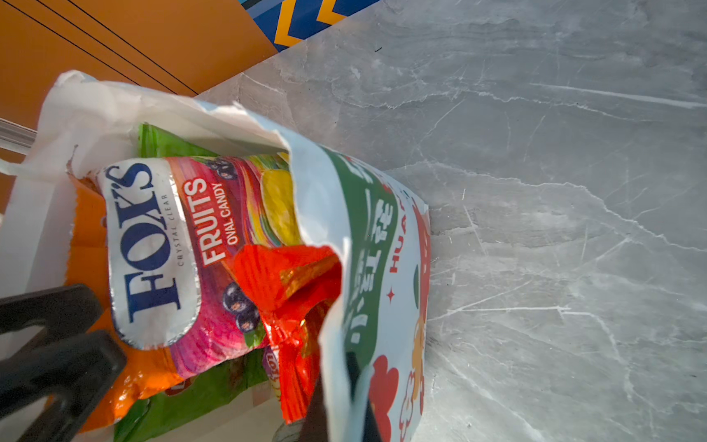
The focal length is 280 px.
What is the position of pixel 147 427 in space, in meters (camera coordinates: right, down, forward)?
(-0.108, 0.102, 0.144)

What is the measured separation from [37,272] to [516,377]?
33.7cm

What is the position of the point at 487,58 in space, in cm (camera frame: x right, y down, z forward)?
(15.3, -17.5, 32.0)

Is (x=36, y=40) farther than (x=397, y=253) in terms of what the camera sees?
Yes

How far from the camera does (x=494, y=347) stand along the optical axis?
0.267 metres

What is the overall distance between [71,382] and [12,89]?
74.2 cm

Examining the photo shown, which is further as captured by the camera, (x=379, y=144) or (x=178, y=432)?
(x=379, y=144)

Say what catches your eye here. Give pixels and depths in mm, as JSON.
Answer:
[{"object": "red-orange packet", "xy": [291, 282], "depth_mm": 113}]

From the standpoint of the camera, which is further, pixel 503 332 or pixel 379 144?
pixel 379 144

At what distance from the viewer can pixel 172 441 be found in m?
0.159

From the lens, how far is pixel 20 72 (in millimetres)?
445

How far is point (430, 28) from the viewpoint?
13.95 inches

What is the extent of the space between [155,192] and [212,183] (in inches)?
1.03

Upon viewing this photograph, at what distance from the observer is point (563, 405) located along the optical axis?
0.242 metres

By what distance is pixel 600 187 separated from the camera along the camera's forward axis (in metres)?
0.260

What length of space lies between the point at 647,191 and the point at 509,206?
4.00 inches

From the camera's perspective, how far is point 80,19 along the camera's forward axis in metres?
0.379

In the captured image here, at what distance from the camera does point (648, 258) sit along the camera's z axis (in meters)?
0.240
